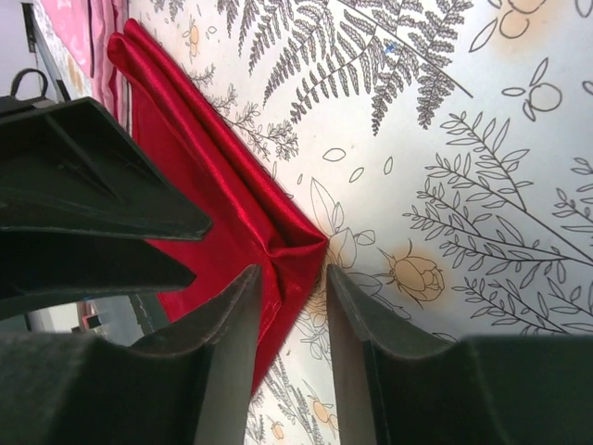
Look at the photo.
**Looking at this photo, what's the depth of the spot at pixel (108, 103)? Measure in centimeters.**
32.0cm

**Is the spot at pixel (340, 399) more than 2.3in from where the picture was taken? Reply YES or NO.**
YES

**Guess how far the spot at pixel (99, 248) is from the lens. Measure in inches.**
7.2in

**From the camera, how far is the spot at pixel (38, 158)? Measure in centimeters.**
14.3cm

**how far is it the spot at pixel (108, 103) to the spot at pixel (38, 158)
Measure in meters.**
0.205m

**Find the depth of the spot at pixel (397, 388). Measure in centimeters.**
5.3cm

